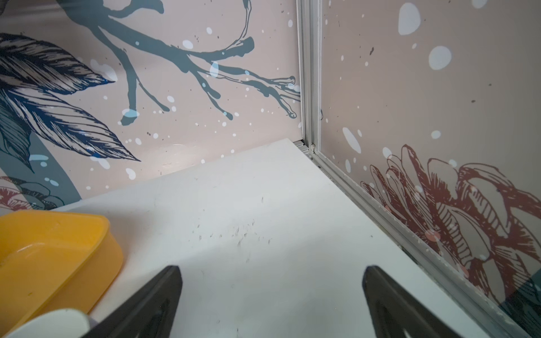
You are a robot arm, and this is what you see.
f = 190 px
distance from fingertips to the storage box located at <52, 254> (cm): 43
